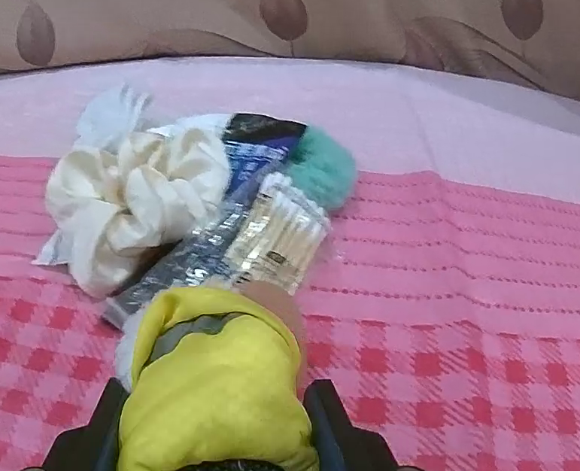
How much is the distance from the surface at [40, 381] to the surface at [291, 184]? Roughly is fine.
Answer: 164 millimetres.
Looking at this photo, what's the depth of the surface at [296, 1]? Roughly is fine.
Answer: 429 millimetres.
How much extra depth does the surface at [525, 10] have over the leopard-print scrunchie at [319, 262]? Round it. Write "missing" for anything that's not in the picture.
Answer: missing
